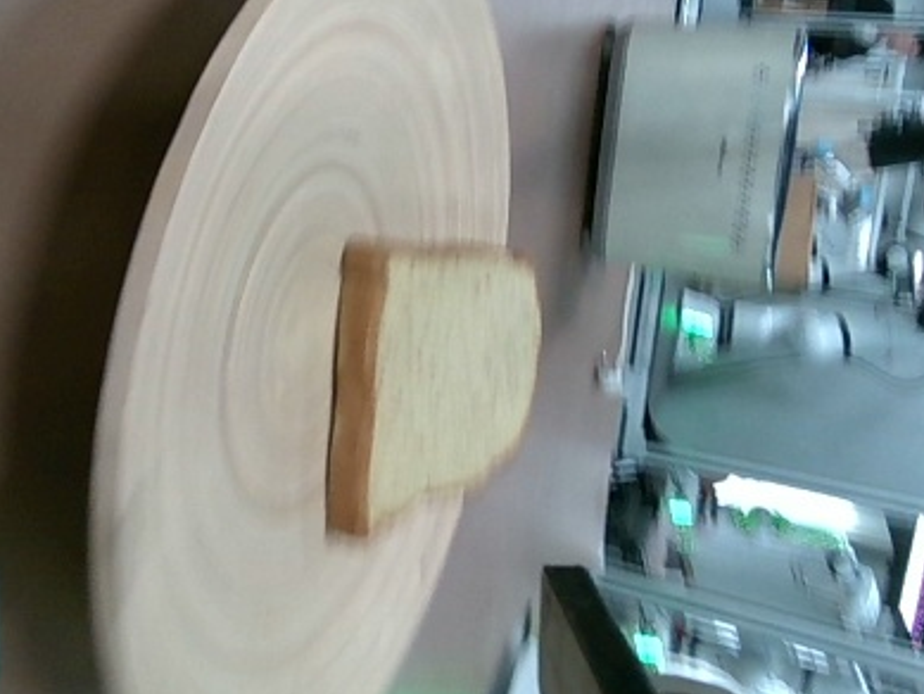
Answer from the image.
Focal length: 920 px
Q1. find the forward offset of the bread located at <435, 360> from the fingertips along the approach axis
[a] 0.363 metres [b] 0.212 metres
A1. [b] 0.212 metres

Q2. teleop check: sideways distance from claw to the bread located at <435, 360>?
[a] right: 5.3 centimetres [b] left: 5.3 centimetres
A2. [a] right: 5.3 centimetres

